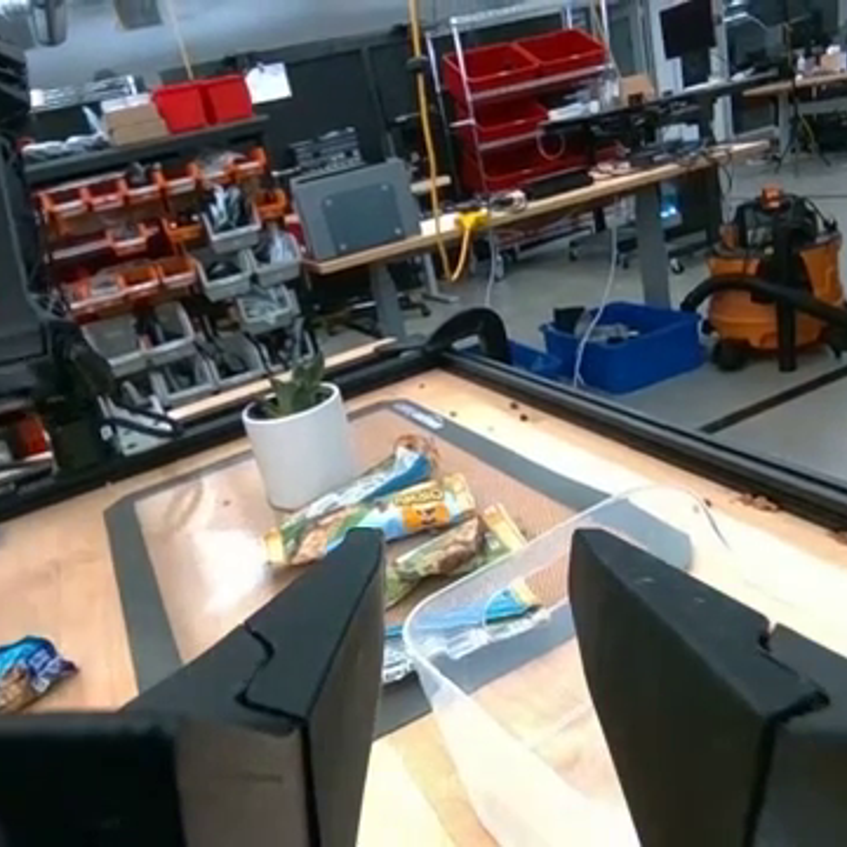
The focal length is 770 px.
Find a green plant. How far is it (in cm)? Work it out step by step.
Position in the image: (295, 398)
Endpoints: (262, 405), (323, 375)
Size in the image = √((323 − 262)² + (405 − 375)²) = 68 px
True size ≈ 5.2 cm
Depth = focal length × true size / size in the image = 770 × 5.2 / 68 = 58.9 cm
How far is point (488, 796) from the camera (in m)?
0.264
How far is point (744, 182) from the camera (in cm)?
507.6
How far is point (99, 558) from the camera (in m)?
0.564
